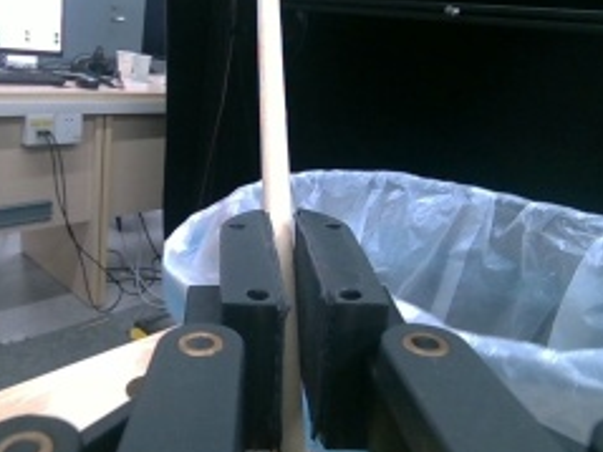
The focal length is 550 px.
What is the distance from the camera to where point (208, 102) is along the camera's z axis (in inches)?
60.16

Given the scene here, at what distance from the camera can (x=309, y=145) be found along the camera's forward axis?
1.545 meters

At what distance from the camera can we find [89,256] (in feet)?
5.594

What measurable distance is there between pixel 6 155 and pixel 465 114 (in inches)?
46.38

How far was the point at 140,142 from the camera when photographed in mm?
1735

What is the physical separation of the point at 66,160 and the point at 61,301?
0.545m

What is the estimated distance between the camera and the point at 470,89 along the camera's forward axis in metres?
1.227

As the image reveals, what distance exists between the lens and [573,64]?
1.099 m

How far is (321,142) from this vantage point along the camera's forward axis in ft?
4.960

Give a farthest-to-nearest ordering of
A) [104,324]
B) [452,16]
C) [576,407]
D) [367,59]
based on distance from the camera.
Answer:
[104,324]
[367,59]
[452,16]
[576,407]

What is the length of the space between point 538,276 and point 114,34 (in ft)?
15.393

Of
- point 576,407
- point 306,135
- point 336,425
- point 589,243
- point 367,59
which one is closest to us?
point 336,425

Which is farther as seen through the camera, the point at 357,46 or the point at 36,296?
the point at 36,296

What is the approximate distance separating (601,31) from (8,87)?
1.430 m

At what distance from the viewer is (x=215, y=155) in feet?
5.126

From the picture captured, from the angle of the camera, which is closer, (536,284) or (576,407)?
(576,407)

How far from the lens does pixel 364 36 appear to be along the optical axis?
1.374 m

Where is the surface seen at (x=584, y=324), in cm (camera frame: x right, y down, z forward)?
(15.1, 5.3, 31.8)

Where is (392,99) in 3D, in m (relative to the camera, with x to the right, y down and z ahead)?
(0.211, -0.302, 1.353)

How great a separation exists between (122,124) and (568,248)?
153.6cm

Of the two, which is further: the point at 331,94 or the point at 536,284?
the point at 331,94

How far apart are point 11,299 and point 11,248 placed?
44.1 cm

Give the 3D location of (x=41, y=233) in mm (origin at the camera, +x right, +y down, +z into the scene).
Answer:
(-981, 28, 1957)
